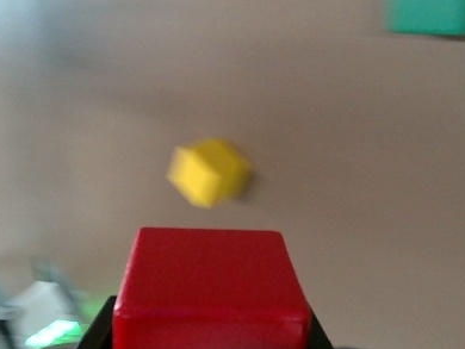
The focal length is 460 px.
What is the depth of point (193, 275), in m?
0.127
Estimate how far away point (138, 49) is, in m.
0.549
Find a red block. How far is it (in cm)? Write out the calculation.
Location: (212, 310)
Opposite edges: (115, 333), (307, 333)
Apparent size = 307 − 115 = 192 px
True size ≈ 4.8 cm
Depth = focal length × true size ÷ apparent size = 460 × 4.8 ÷ 192 = 11.5 cm
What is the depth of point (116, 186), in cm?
67.8
